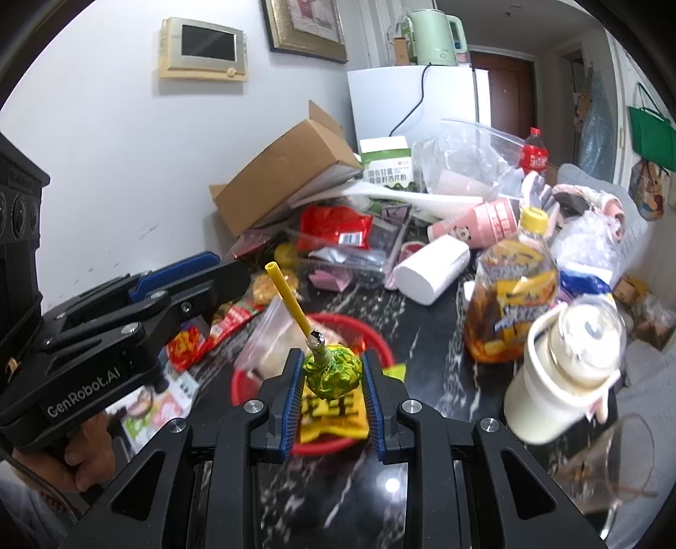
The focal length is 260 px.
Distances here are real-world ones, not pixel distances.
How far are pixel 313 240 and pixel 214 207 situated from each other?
0.794 feet

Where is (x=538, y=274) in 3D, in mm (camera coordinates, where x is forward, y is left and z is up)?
(198, -204, 14)

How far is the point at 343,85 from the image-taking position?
853 millimetres

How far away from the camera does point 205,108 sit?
39.4 centimetres

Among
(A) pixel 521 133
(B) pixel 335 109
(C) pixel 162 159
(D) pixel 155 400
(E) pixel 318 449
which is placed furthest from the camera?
(A) pixel 521 133

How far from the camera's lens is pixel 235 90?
0.442 meters

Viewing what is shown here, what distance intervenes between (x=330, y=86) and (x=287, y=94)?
30.0 centimetres

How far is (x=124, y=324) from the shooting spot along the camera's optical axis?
7.2 cm

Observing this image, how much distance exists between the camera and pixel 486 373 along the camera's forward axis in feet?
0.928

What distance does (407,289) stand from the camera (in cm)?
41.2

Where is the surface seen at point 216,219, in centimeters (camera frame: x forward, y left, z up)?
(50.9, 25.1, 14.8)

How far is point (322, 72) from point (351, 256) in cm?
77.6

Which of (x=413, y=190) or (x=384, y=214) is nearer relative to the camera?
(x=384, y=214)

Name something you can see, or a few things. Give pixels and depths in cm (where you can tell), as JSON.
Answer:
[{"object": "bowl", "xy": [380, 344]}, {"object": "lollipop", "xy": [333, 374], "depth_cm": 10.4}]

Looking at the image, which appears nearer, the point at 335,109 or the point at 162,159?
the point at 162,159

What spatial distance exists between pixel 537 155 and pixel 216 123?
821mm

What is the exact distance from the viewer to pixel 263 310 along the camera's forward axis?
1.462 ft

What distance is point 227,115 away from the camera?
45.0 centimetres
